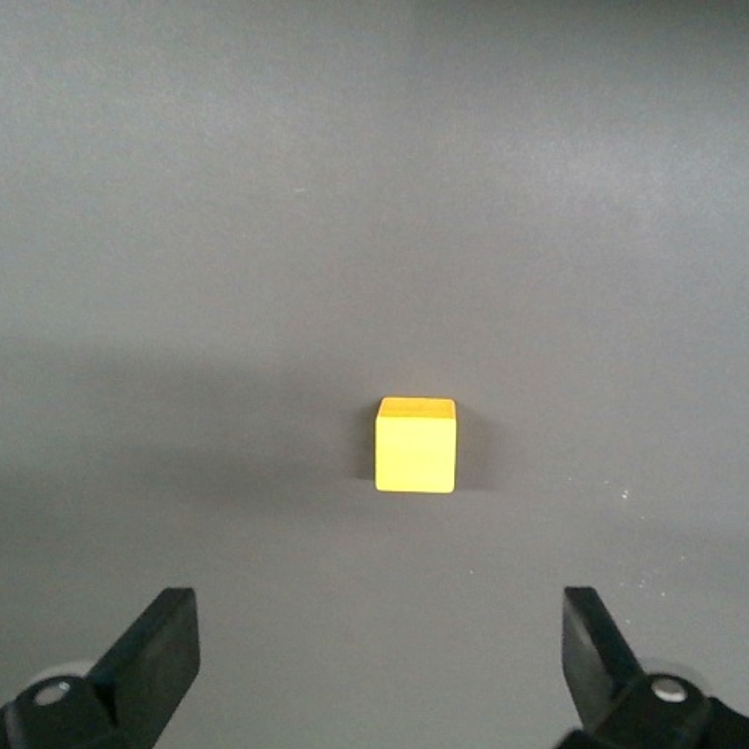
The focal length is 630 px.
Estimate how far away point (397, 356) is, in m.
0.432
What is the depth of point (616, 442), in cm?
44.4
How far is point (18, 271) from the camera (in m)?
0.425
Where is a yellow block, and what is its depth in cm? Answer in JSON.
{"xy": [416, 445], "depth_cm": 39.9}
